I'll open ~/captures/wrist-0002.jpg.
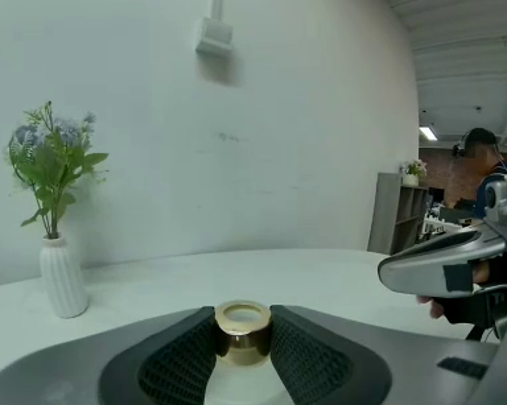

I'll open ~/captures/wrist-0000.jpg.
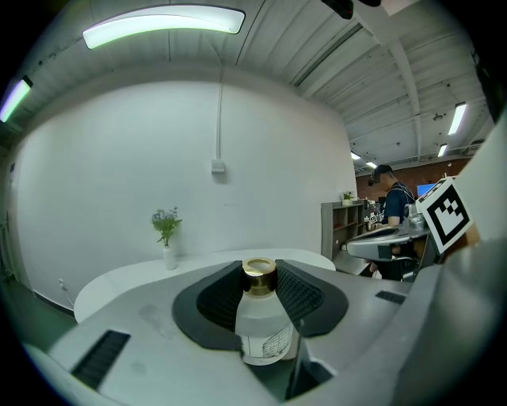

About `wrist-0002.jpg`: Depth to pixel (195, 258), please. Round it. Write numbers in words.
Forty-six centimetres.
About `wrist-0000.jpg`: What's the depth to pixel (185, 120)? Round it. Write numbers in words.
Sixty-seven centimetres.
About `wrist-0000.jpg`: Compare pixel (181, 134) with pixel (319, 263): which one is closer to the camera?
Pixel (319, 263).
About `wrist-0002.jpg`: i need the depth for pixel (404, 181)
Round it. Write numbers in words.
One hundred fifteen centimetres.
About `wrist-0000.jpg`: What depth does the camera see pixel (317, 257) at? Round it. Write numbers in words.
Fifty-seven centimetres.
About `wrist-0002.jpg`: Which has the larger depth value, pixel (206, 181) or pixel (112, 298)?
Pixel (206, 181).
